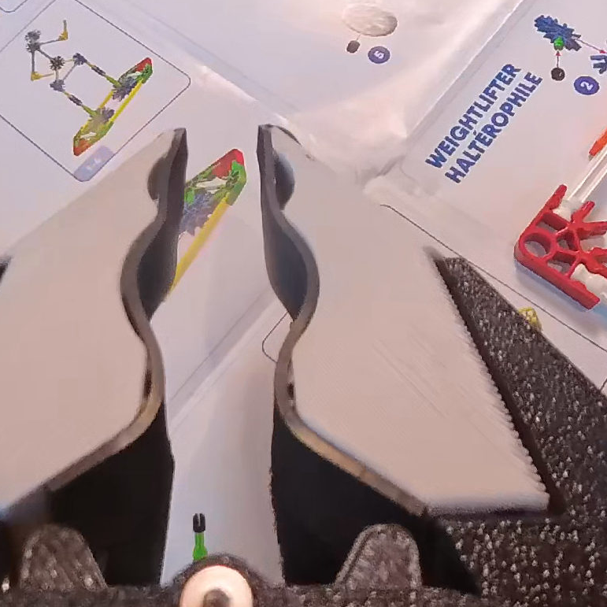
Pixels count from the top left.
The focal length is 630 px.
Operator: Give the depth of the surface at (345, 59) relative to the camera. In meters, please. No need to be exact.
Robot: Roughly 0.20 m
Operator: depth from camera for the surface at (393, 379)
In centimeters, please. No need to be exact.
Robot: Roughly 8 cm
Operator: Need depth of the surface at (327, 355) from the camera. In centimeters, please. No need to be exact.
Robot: Roughly 8 cm
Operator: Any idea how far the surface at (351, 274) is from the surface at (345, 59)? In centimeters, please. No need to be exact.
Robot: Roughly 13 cm
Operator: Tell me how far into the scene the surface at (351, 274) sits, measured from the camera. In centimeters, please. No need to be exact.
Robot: Roughly 10 cm
